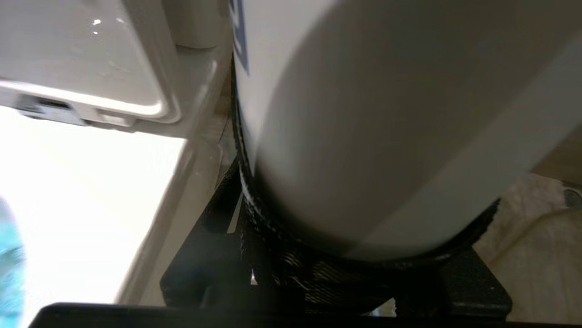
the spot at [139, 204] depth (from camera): 10 in
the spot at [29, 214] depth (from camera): 9 in
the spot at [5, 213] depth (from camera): 9 in
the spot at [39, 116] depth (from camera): 10 in
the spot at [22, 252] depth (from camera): 9 in
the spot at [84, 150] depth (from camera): 10 in
